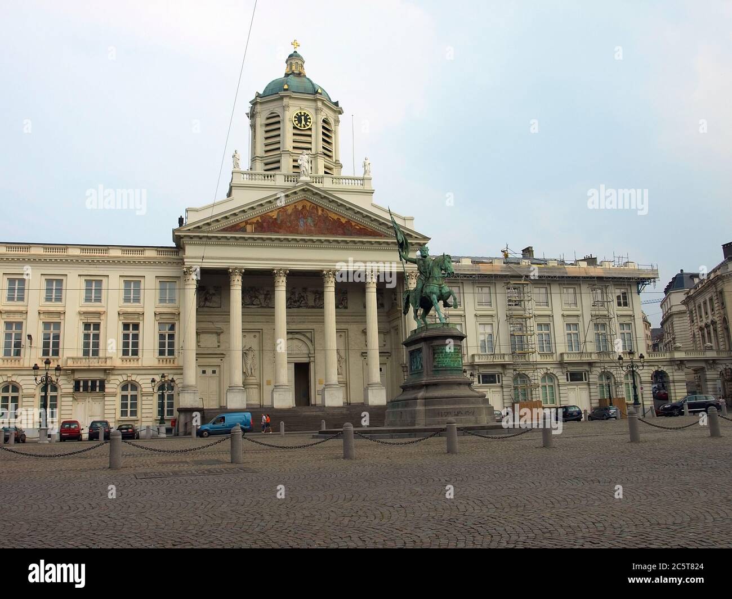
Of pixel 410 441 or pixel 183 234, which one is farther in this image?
pixel 183 234

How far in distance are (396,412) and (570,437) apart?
24.4 feet

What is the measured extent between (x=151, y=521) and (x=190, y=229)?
43.0 m

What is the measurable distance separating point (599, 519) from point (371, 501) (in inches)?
146

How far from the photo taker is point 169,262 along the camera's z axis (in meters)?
54.4

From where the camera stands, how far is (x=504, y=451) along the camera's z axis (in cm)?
1967

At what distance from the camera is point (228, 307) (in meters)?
56.7

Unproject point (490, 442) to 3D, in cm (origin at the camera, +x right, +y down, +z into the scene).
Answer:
(420, 483, 2317)

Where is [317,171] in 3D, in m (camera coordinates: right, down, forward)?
(-4.35, -11.45, 61.41)

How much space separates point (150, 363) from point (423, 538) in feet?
156

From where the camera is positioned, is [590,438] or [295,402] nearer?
[590,438]

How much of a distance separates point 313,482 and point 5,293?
45634 mm

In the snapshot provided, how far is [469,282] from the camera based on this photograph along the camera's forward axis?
62000 millimetres

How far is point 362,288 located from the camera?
196 feet

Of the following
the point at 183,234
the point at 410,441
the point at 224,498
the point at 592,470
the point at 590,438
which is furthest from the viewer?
the point at 183,234

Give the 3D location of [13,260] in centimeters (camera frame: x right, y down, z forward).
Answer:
(-2652, -292, 5175)

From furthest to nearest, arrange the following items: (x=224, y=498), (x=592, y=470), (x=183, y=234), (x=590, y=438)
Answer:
(x=183, y=234)
(x=590, y=438)
(x=592, y=470)
(x=224, y=498)

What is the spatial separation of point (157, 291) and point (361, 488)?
44.4 meters

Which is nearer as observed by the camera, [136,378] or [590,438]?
[590,438]

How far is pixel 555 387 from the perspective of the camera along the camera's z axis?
202 ft

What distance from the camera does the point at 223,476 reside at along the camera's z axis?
15797 mm

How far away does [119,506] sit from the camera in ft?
37.1
